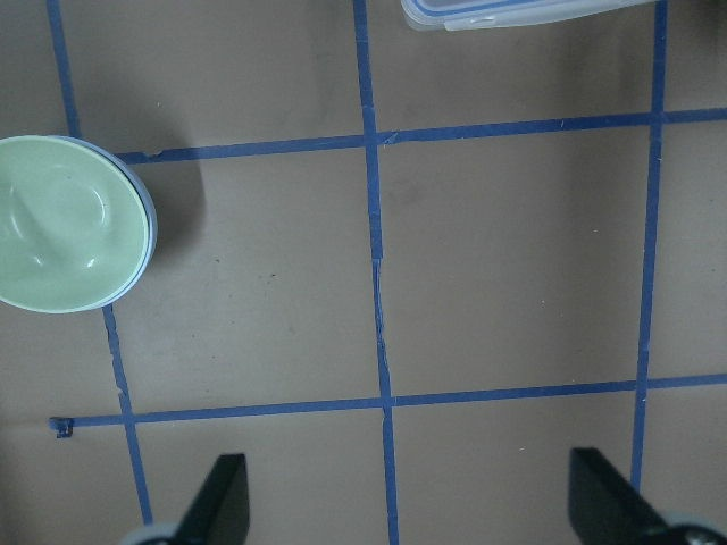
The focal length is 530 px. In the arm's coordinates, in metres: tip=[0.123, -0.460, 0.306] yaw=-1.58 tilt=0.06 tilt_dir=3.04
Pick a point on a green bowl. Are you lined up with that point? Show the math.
Green bowl: at (74, 224)
Going straight down, the gripper lands at: (381, 277)
Error right in the picture ≈ -0.257 m
Error up in the picture ≈ 0.054 m
Picture right, in the arm's axes = (cos(yaw), sin(yaw)) = (cos(-1.58), sin(-1.58)) = (-0.009, -1.000)
Picture up, in the arm's axes = (-sin(yaw), cos(yaw)) = (1.000, -0.009)
Move = error right · picture right + error up · picture up = -0.257 · (-0.009, -1.000) + 0.054 · (1.000, -0.009) = (0.056, 0.257) m
Goal = tip + move = (0.123, -0.460) + (0.056, 0.257) = (0.179, -0.203) m
Distance to move = √(0.056² + 0.257²) = 0.263 m
Lined up (within 0.02 m)? 0.263 ≥ 0.02, so no
